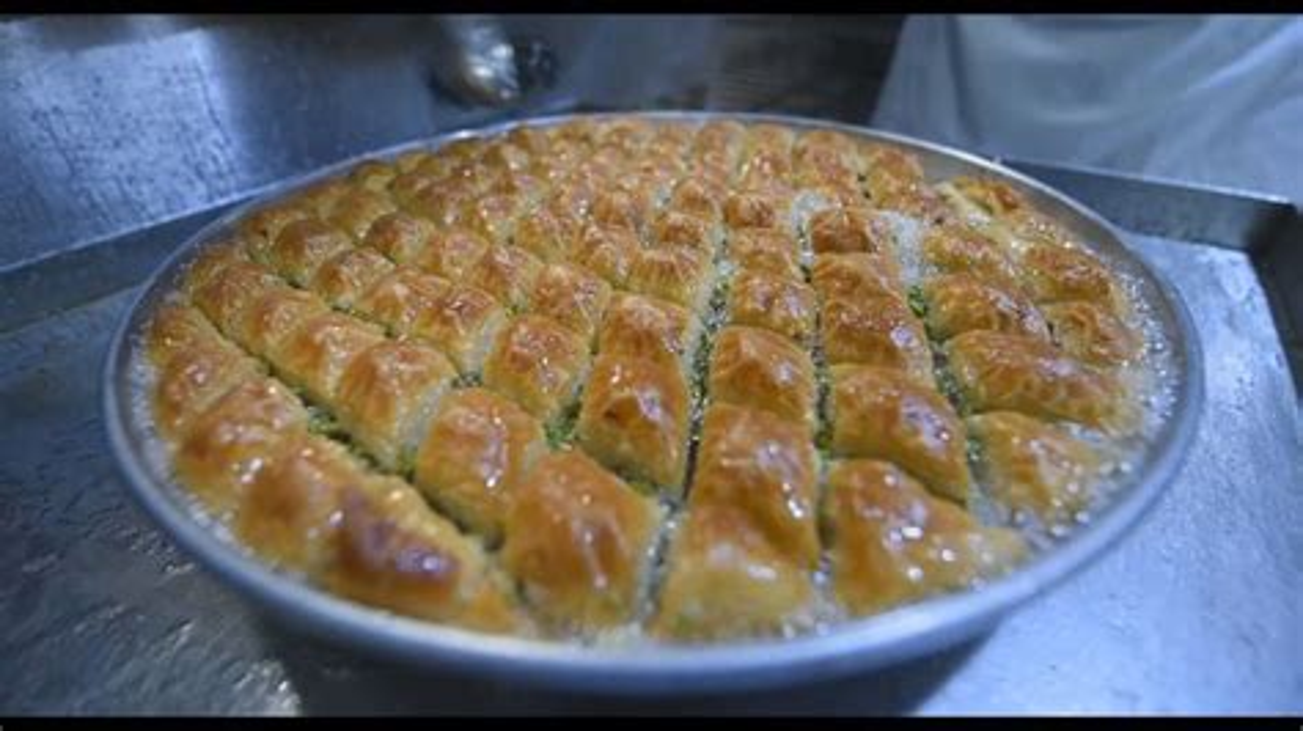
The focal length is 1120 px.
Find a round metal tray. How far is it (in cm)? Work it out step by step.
Location: (663, 658)
Endpoints: (169, 526), (1175, 468)
Span in the image = sqrt((1175 - 169)^2 + (526 - 468)^2) = 1008 px
Physical span: about 40.0 cm
Distance = focal length * physical span / span in the image = 1120 * 40.0 / 1008 = 44.4 cm
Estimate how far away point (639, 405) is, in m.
0.530
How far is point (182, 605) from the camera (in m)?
0.560
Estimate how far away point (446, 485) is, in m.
0.504
